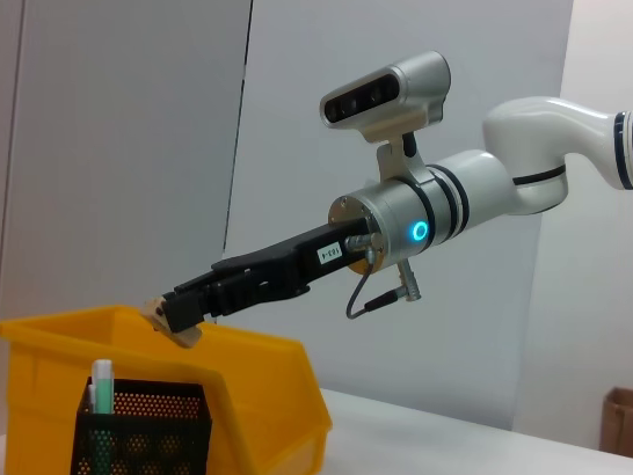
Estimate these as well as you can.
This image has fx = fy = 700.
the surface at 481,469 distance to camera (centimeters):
67.4
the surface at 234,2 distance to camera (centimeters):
90.8
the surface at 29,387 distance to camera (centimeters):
49.7
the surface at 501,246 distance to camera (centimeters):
86.5
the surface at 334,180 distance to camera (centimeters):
92.2
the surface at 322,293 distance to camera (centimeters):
92.7
